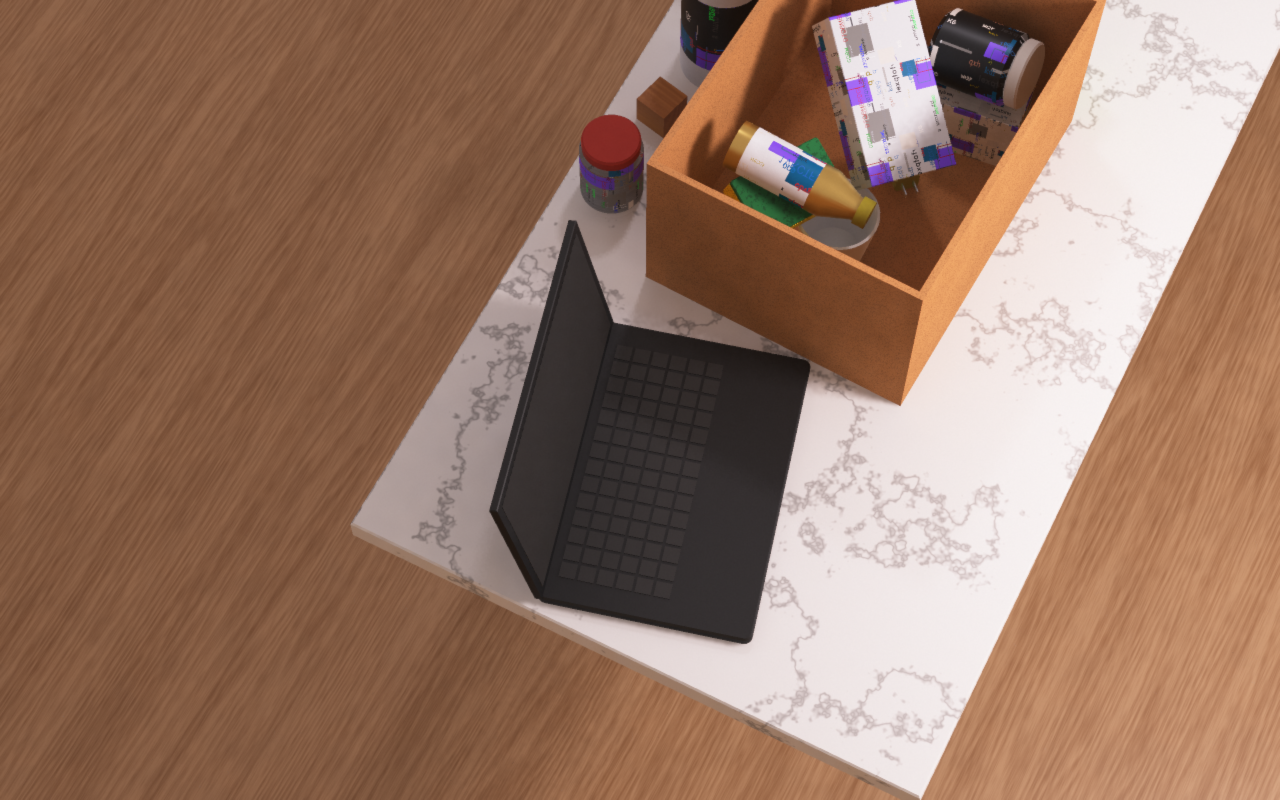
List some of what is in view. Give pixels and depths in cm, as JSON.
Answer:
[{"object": "box", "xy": [883, 93], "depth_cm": 247.6}, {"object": "laptop", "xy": [645, 465], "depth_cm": 246.5}]

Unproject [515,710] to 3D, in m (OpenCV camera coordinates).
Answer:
(-0.152, 0.380, 3.017)

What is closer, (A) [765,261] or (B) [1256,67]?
(A) [765,261]

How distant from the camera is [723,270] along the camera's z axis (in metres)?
2.475

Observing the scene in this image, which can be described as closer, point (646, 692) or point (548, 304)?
point (548, 304)

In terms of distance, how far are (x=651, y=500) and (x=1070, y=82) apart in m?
0.606

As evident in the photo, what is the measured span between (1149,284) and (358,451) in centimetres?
109.3

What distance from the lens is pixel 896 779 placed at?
7.648ft

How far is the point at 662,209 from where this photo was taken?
2.440 meters

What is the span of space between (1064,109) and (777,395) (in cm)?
43.0

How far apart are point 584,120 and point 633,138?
0.877m

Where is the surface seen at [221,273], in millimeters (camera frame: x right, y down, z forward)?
(-559, -169, 3294)

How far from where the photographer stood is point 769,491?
2.453m

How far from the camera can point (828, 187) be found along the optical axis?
2434mm

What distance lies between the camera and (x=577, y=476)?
246.0cm

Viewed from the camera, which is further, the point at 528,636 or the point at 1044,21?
the point at 528,636

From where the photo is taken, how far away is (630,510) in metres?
2.443

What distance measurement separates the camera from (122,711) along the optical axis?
9.893 ft
